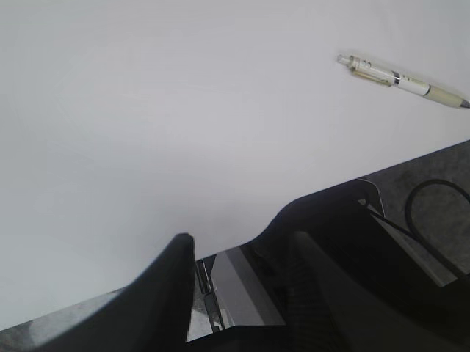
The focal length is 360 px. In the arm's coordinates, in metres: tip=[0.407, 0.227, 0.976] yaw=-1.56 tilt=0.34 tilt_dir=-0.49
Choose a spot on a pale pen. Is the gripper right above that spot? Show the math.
Pale pen: pixel (402, 81)
Spot straight below the gripper: (201, 182)
Error right in the image ≈ 0.190 m
Error up in the image ≈ 0.094 m
Image right, in the arm's axes = (cos(yaw), sin(yaw)) = (cos(-1.56), sin(-1.56)) = (0.011, -1.000)
Image up, in the arm's axes = (-sin(yaw), cos(yaw)) = (1.000, 0.011)
Move = error right * image right + error up * image up = 0.190 * (0.011, -1.000) + 0.094 * (1.000, 0.011) = (0.096, -0.189) m
New position = tip + move = (0.407, 0.227) + (0.096, -0.189) = (0.503, 0.038) m
Length of the move = sqrt(0.096^2 + (-0.189)^2) = 0.212 m
Lined up (within 0.02 m)? 0.212 >= 0.02, so no
